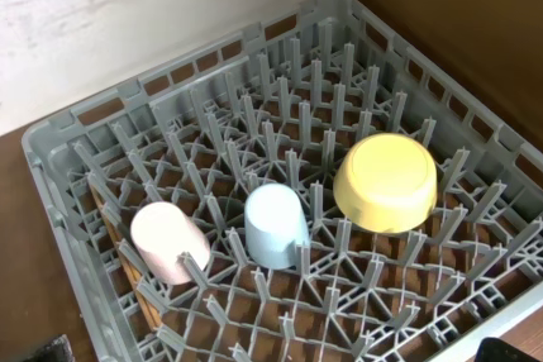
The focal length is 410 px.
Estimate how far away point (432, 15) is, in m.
0.63
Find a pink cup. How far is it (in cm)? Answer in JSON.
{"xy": [165, 233], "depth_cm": 41.6}
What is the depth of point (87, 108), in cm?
53.6
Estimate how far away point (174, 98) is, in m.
0.59
